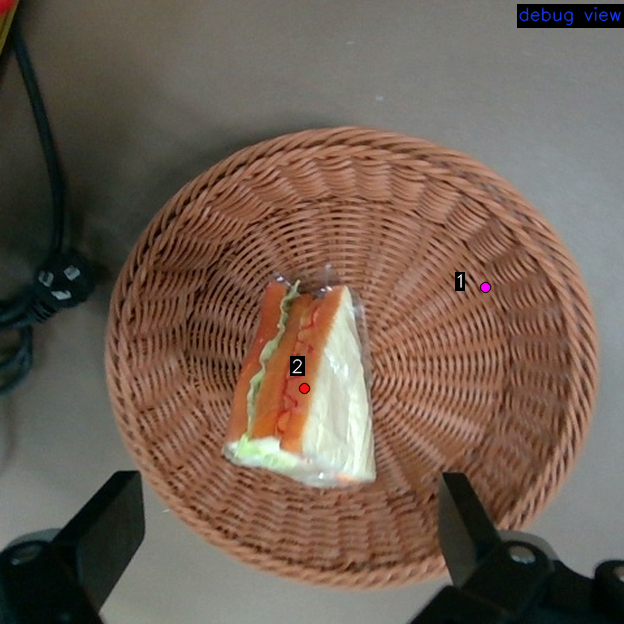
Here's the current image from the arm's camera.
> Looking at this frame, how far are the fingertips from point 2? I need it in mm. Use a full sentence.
Point 2 sits 85 millimeters from the gripper's fingertips.
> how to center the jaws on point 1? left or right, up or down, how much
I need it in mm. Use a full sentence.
The horizontal and vertical correction to target point 1 is 111 millimeters to the right and 45 millimeters up.
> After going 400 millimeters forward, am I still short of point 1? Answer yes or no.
no
